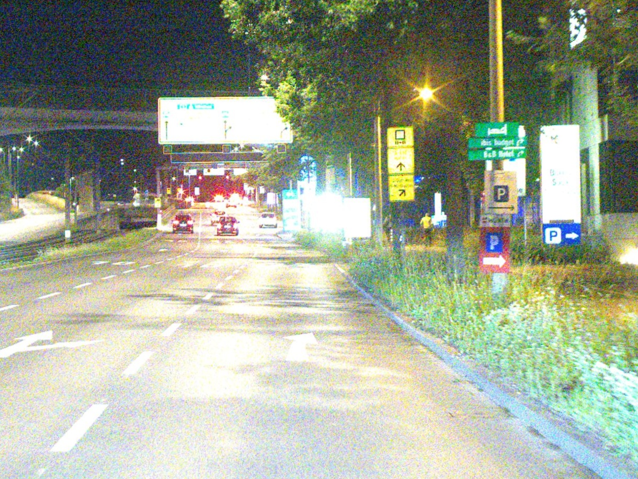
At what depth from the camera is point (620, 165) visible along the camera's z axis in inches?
2940

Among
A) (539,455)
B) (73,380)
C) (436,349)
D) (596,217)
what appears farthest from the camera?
(596,217)

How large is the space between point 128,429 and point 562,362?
4873 mm

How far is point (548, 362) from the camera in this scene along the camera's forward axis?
55.6ft

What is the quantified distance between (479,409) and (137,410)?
2.85 m

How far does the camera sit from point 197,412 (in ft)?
47.8

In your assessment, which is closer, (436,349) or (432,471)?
(432,471)

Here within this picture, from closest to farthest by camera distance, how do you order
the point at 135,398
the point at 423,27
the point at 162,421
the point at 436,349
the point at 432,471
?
the point at 432,471, the point at 162,421, the point at 135,398, the point at 436,349, the point at 423,27

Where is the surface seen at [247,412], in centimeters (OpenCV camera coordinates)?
(-59, 142, 1483)

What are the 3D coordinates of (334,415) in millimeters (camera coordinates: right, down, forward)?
(127, 1403, 14485)

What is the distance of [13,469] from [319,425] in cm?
339

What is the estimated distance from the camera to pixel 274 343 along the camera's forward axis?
2255 centimetres

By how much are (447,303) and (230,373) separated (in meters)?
8.52

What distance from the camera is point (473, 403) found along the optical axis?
51.1 ft

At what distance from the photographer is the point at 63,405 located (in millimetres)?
15060

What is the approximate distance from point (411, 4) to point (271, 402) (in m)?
14.7

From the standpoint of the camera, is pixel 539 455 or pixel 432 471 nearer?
pixel 432 471

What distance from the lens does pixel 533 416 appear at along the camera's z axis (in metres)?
14.1

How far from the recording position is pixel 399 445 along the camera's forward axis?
496 inches

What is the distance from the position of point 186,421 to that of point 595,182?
6112cm

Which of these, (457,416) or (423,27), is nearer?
(457,416)

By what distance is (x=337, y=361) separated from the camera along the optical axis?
19974 mm

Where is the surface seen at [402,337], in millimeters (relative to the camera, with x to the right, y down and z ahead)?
(1131, 1317, 24473)
